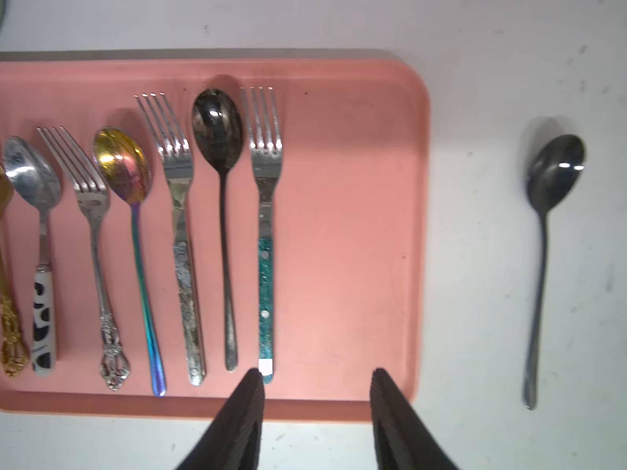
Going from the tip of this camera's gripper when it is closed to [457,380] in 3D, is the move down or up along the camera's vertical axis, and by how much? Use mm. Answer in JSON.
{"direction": "down", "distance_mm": 67}

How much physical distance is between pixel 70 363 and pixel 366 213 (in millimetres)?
289

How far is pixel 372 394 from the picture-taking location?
92 mm

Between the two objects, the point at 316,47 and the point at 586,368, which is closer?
the point at 316,47

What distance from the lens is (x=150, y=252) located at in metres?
0.22

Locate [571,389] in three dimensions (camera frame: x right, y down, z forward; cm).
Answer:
(22.2, 12.4, 22.6)

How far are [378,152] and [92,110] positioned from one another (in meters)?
0.23

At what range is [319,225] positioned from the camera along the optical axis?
0.22 meters

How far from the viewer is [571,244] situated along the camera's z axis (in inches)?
8.40

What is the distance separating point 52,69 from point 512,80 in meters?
0.36

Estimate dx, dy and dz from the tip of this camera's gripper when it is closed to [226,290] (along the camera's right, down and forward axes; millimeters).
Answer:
(-74, -6, 127)

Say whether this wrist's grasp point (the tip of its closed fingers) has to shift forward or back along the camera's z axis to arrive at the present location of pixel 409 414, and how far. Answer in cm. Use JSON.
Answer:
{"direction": "back", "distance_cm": 2.4}

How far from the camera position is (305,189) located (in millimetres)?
214

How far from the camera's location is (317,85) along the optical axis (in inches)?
8.09

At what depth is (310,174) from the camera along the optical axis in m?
0.21

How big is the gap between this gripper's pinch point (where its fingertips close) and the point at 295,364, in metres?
0.15

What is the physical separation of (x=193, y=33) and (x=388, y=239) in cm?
21.7

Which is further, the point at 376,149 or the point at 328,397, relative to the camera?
the point at 328,397

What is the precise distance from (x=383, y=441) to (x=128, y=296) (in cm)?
23.5

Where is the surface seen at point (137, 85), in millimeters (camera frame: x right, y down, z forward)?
(-140, -111, 209)

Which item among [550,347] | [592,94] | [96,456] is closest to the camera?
[592,94]

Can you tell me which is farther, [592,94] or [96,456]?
[96,456]

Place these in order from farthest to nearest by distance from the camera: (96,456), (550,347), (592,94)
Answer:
(96,456)
(550,347)
(592,94)

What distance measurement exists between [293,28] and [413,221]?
0.17 meters

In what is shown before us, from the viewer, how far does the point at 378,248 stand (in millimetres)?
217

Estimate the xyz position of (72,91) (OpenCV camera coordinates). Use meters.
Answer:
(-0.193, -0.107, 0.211)

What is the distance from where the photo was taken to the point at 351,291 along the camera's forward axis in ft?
0.73
